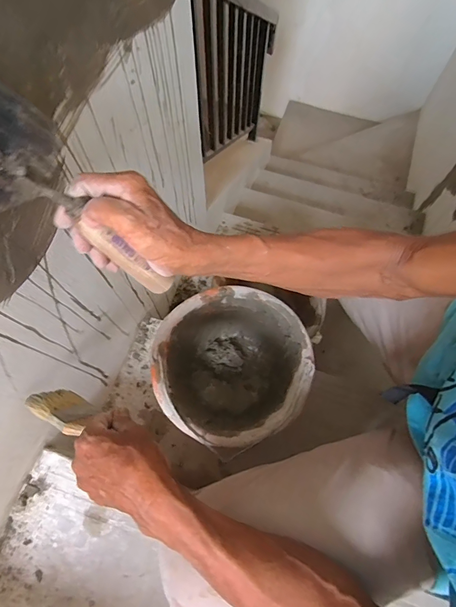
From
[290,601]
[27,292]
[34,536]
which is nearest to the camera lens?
[290,601]

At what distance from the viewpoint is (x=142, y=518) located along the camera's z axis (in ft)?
1.032

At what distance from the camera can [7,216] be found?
32.9 centimetres

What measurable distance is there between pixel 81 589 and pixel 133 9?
0.705 m

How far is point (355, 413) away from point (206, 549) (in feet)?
1.521

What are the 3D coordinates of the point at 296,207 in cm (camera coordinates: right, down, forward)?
(28.6, -40.2, 150.2)

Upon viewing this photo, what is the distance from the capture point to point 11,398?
1.354 ft

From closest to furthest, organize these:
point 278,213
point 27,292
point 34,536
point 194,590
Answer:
point 194,590 → point 27,292 → point 34,536 → point 278,213

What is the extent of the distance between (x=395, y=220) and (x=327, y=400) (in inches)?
50.09

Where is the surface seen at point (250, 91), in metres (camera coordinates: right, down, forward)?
(0.091, -0.858, 1.459)

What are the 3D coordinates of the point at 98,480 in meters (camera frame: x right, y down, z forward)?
(-0.121, 0.165, 0.336)

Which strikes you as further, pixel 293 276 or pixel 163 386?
pixel 163 386

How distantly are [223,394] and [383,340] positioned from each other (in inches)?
12.04

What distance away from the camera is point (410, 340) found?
545mm

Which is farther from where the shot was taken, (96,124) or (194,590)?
(96,124)

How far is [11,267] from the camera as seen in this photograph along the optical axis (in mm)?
354

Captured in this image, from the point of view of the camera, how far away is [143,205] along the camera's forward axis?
318 millimetres

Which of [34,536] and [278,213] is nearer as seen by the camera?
[34,536]

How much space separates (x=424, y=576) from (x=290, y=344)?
33.4cm

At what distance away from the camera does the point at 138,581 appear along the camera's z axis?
45.6 cm

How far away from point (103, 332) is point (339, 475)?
40.5cm

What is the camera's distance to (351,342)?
90.3cm

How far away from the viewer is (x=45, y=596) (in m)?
0.450
